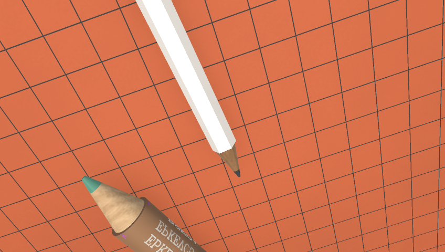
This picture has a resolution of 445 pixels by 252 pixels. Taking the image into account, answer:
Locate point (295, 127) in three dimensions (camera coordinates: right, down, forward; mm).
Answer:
(28, 1, 101)

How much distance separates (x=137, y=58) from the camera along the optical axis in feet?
0.281

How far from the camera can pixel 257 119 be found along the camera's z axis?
98 mm

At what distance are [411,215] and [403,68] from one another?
0.074 m

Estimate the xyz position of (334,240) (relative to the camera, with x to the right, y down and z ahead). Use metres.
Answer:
(0.054, 0.055, 0.127)

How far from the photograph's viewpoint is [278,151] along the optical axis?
0.105 m

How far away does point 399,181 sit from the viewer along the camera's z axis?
0.383ft

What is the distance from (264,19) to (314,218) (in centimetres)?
8.8

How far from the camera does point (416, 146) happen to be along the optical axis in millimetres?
110

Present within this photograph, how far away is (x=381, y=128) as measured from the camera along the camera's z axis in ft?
0.345

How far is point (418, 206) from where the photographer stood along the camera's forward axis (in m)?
0.124

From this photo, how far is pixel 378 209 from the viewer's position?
12.2 cm

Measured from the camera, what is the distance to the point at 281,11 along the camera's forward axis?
0.084m

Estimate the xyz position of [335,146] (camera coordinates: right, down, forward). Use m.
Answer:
(0.045, 0.009, 0.106)

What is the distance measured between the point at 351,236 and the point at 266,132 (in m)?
0.072
